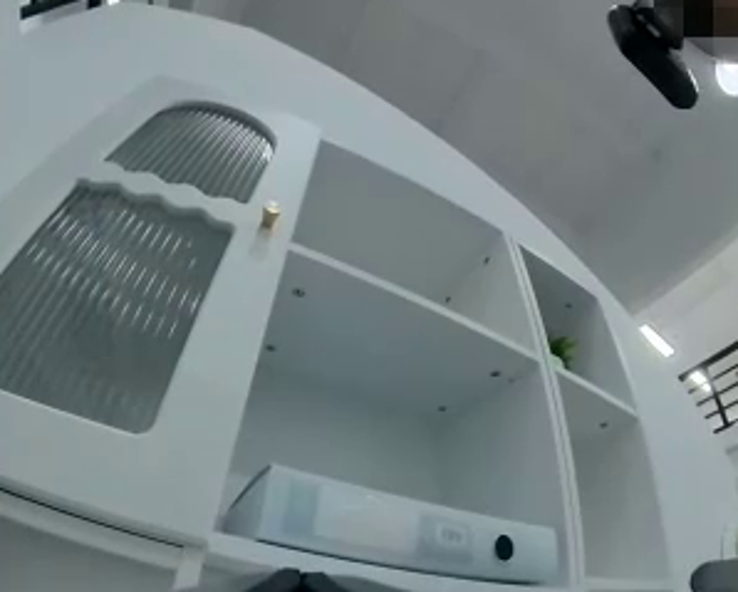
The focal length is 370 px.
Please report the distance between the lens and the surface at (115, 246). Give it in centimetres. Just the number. 30.7
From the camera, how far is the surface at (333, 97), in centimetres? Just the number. 161.0
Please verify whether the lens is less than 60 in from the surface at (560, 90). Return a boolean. False
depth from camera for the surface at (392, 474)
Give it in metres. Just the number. 0.565
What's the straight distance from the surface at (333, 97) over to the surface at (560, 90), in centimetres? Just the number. 239.7
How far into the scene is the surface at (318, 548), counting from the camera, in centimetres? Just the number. 22.7
